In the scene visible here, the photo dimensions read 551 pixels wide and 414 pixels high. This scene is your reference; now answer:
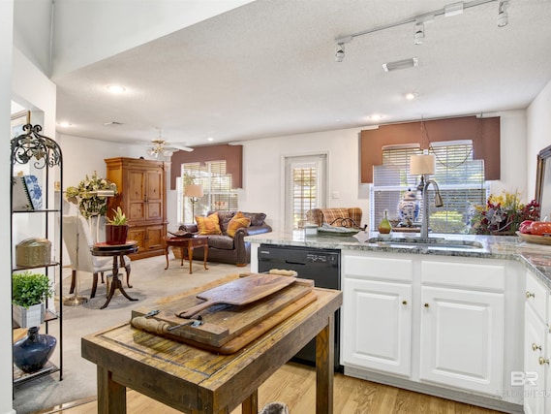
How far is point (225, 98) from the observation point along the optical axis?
159 inches

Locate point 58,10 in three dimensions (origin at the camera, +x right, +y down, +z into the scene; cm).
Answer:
(-209, -189, 314)

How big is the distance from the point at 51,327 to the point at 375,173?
191 inches

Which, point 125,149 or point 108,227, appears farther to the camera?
point 125,149

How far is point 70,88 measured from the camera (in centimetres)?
355

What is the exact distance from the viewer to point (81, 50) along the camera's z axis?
2970 millimetres

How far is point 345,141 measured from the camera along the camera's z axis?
5881 millimetres

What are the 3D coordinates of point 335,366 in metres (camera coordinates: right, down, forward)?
(0.41, 1.10, 2.32)

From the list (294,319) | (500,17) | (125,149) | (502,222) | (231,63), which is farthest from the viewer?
(125,149)

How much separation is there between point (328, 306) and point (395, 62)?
2613 mm

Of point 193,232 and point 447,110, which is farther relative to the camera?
point 193,232

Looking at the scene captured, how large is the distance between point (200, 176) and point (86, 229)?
160 inches

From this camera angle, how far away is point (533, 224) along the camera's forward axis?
2.23 meters

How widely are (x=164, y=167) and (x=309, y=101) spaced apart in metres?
4.19

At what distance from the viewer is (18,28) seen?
2.72 m

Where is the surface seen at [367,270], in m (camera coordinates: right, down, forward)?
(0.60, 0.42, 2.18)

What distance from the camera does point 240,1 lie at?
2109 millimetres

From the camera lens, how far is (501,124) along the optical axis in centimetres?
478

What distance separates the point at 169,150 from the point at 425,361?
5.10 meters

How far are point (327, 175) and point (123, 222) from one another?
3.62 metres

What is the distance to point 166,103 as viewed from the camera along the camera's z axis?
4.19 m

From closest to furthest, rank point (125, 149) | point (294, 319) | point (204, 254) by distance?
point (294, 319)
point (204, 254)
point (125, 149)

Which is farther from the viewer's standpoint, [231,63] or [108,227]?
[108,227]
